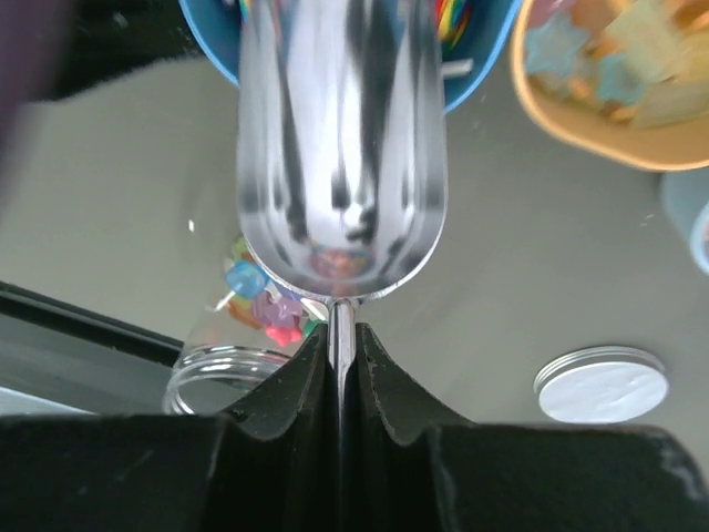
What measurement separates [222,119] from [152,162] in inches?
1.94

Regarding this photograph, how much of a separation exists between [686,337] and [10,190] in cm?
42.1

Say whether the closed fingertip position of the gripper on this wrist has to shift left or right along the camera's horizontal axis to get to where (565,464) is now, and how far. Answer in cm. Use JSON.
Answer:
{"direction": "right", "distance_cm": 1.9}

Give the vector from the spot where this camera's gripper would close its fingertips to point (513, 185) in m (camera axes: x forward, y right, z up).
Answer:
(0.064, 0.082, 0.062)

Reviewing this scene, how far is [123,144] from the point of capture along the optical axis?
0.218 meters

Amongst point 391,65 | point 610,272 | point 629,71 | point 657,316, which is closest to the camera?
point 391,65

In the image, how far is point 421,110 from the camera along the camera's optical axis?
0.333ft

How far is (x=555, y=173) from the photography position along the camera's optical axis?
0.207m

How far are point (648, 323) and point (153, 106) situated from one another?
0.308 meters

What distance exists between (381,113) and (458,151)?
11.5 cm

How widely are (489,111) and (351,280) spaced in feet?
0.413

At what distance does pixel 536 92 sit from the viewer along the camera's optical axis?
6.07 inches

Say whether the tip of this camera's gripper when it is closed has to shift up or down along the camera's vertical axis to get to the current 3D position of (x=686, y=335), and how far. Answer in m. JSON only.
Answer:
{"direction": "down", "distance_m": 0.022}

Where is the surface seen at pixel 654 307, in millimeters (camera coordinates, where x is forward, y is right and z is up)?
(260, 182, -23)

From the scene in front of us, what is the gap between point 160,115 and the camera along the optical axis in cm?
20.5

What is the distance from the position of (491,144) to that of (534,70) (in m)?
0.048

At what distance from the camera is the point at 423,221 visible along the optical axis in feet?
0.343

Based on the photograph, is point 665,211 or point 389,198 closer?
point 389,198

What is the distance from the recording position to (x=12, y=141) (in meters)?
0.222

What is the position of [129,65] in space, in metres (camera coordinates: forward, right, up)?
(0.151, -0.079, 0.072)

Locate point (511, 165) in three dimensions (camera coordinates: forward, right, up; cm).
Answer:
(20.6, 7.5, 5.0)

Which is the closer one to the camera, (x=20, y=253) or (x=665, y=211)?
(x=665, y=211)

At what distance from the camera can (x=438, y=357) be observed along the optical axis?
1.030 ft

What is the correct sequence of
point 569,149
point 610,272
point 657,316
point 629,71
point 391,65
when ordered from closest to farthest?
point 391,65 → point 629,71 → point 569,149 → point 610,272 → point 657,316

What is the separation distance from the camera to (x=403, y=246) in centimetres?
10.5

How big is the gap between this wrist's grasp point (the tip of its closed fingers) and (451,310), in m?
0.146

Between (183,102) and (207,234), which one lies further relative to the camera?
(207,234)
